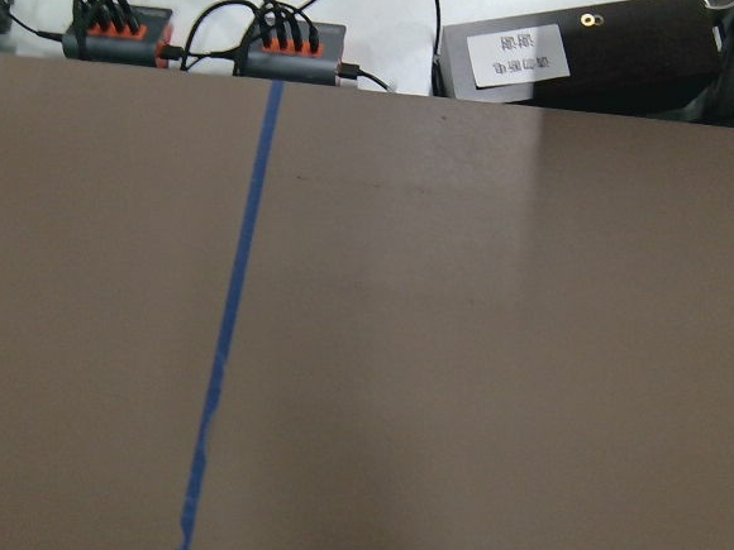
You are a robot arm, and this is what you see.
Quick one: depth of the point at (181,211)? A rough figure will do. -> Roughly 45cm from the viewpoint.
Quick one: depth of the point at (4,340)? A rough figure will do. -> Roughly 44cm from the viewpoint.
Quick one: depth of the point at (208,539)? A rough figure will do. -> Roughly 40cm from the viewpoint.
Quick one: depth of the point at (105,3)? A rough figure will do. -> Roughly 54cm from the viewpoint.
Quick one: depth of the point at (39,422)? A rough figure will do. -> Roughly 43cm from the viewpoint.
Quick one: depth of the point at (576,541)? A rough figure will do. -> Roughly 39cm from the viewpoint.
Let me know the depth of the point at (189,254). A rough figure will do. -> Looks like 44cm.
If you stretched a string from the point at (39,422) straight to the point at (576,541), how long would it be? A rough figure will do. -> 38cm or so.
